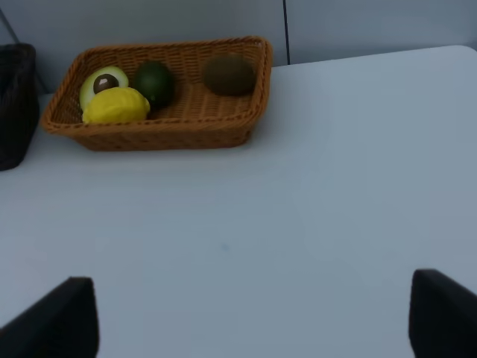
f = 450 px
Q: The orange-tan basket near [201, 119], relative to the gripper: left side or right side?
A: left
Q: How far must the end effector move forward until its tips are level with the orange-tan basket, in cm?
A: 43.2
